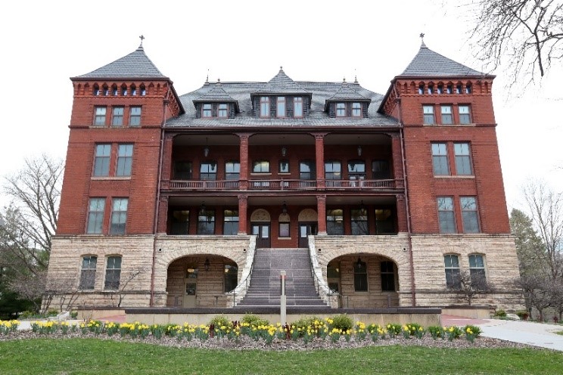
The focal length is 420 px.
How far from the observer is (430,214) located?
24.6 meters

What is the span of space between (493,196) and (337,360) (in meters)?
19.8

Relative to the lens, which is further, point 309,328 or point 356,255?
point 356,255

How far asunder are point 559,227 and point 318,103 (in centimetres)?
2334

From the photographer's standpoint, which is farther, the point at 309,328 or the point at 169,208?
the point at 169,208

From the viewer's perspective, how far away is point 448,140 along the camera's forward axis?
25781 millimetres

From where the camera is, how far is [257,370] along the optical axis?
802cm

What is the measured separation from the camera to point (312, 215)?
28516mm

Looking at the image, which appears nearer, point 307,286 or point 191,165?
point 307,286

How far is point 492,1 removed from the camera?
5.91 meters

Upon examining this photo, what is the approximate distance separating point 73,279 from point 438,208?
21.2 metres

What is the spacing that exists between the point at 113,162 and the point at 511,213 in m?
44.8

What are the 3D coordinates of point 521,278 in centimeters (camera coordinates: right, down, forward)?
(1264, 481, 2200)

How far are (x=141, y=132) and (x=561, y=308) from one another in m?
25.7

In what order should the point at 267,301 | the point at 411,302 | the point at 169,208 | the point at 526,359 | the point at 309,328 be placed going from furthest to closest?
the point at 169,208 → the point at 411,302 → the point at 267,301 → the point at 309,328 → the point at 526,359

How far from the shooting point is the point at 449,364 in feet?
28.1

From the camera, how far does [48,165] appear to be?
36.2 metres

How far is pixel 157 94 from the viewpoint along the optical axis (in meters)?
26.4

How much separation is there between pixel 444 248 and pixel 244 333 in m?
16.3

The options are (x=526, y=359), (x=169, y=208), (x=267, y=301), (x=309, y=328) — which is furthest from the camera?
(x=169, y=208)

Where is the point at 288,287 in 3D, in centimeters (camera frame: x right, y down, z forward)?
(34, 476, 1978)

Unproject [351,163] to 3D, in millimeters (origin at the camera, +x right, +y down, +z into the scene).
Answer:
(4937, -1681, 29391)

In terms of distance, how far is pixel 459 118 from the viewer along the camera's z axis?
85.9 feet
